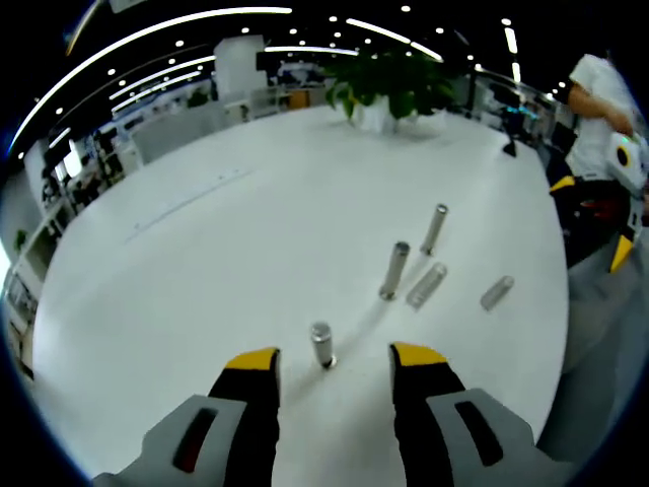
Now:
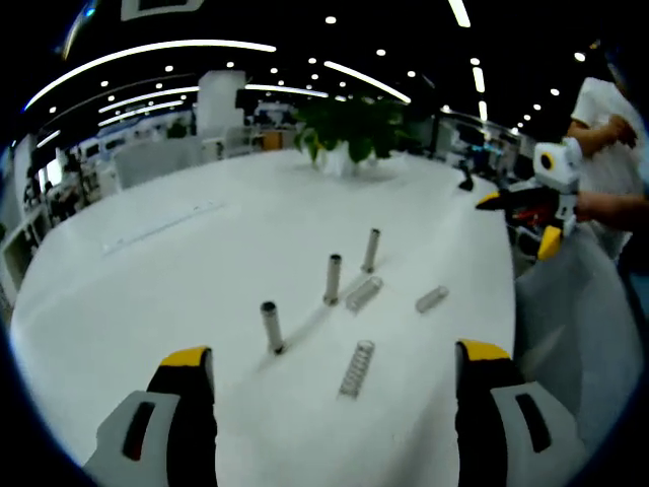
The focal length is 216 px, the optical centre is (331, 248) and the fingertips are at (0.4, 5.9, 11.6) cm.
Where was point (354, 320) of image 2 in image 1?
[416, 317]
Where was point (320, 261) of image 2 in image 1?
[371, 239]
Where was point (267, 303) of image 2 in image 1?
[317, 326]
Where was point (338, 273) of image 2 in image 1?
[403, 266]
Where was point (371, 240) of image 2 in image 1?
[435, 220]
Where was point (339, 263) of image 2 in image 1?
[406, 254]
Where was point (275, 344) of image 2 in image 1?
[323, 357]
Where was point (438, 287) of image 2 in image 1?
[503, 277]
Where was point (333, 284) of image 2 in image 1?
[394, 277]
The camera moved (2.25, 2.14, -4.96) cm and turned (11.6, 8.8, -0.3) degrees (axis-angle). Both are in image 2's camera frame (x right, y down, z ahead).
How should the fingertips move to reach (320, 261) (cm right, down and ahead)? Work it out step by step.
In image 1: (371, 239)
Lens distortion: small
With the camera's turn undone = (371, 239) rotated by (-11.6, -8.8, 0.3) degrees = (337, 283)
Shift in y = 283 - 261 = 22 px
Pixels from centre = 283 - 248 = 35 px
Depth = (focal length × move down - pixels from centre × move ahead) / shift = (216 × 2.14 - 35 × (-4.96)) / 22 = (462.24 - (-173.6)) / 22 = 635.84 / 22 = 28.9 cm
Right of the camera = (x - centre x) × depth / focal length = (320 - 331) × 28.9 / 216 = -1.5 cm
Down from the camera = (y - centre y) × depth / focal length = (261 - 248) × 28.9 / 216 = 1.7 cm
Offset = (right, down, depth) - fingertips = (-1.5, 1.7, 28.9) - (0.4, 5.9, 11.6) = (-1.9, -4.2, 17.3) cm
Between the fingers? no
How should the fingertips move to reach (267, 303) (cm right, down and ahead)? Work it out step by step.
In image 1: (317, 326)
Lens distortion: small
With the camera's turn undone = (317, 326) rotated by (-11.6, -8.8, 0.3) degrees = (279, 383)
Shift in y = 383 - 303 = 80 px
Pixels from centre = 383 - 248 = 135 px
Depth = (focal length × move down - pixels from centre × move ahead) / shift = (216 × 2.14 - 135 × (-4.96)) / 80 = (462.24 - (-669.6)) / 80 = 1131.84 / 80 = 14.1 cm
Right of the camera ≈ -4.4 cm
Down from the camera ≈ 3.8 cm
Offset = (right, down, depth) - fingertips = (-4.4, 3.8, 14.1) - (0.4, 5.9, 11.6) = (-4.8, -2.1, 2.5) cm
Between the fingers? no
